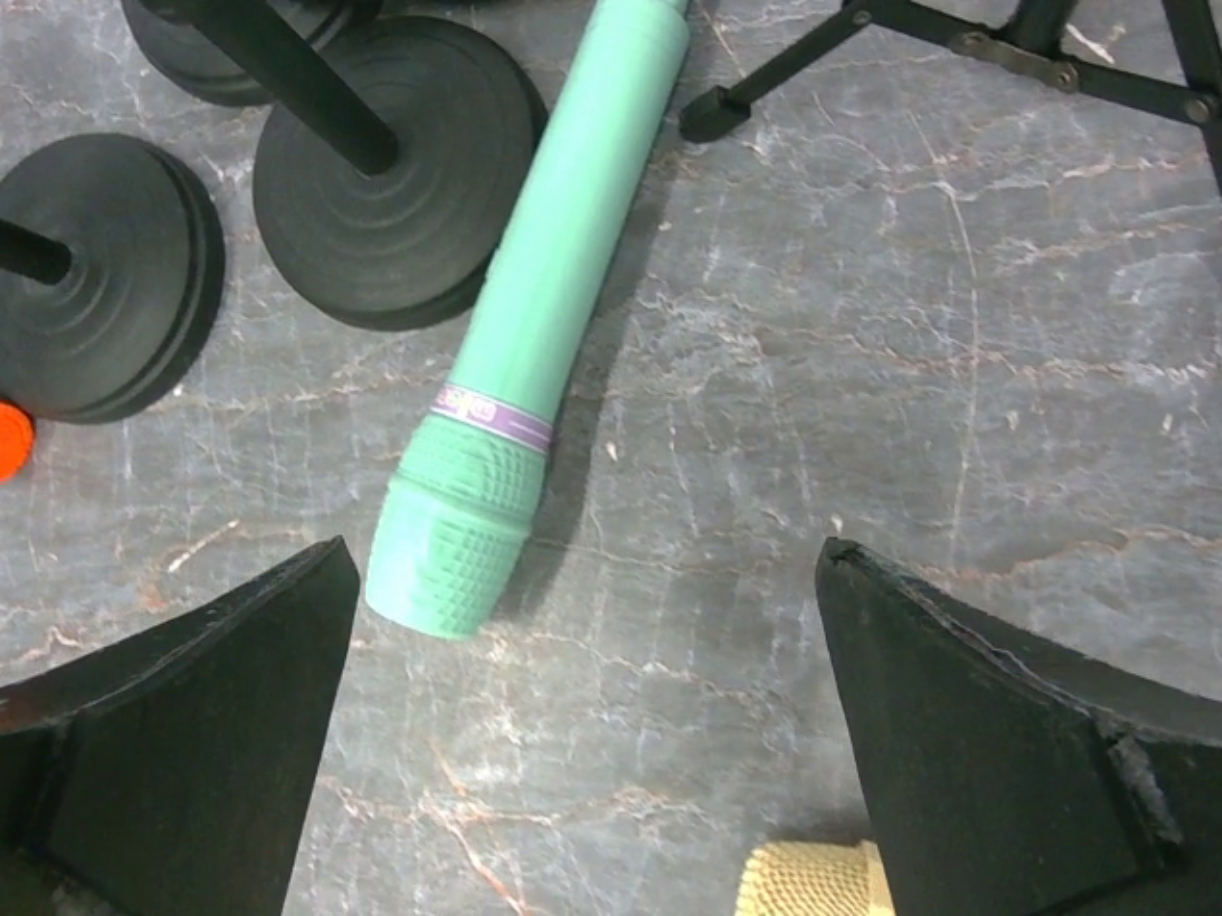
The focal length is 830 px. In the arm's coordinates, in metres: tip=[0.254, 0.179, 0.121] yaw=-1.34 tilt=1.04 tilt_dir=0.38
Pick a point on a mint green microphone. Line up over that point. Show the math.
Mint green microphone: pixel (462, 491)
Going straight down, the gripper lands at: (678, 564)
Offset right in the picture ≈ -0.054 m
Offset up in the picture ≈ 0.020 m
Picture right, in the arm's axes = (cos(yaw), sin(yaw)) = (cos(-1.34), sin(-1.34)) = (0.229, -0.973)
Picture up, in the arm's axes = (-sin(yaw), cos(yaw)) = (0.973, 0.229)
Move = offset right × picture right + offset up × picture up = -0.054 × (0.229, -0.973) + 0.020 × (0.973, 0.229) = (0.007, 0.057) m
Goal = tip + move = (0.254, 0.179) + (0.007, 0.057) = (0.261, 0.236) m
Length of the move = √(0.007² + 0.057²) = 0.057 m
Lined up before moving (within 0.02 m)? 0.057 ≥ 0.02, so no
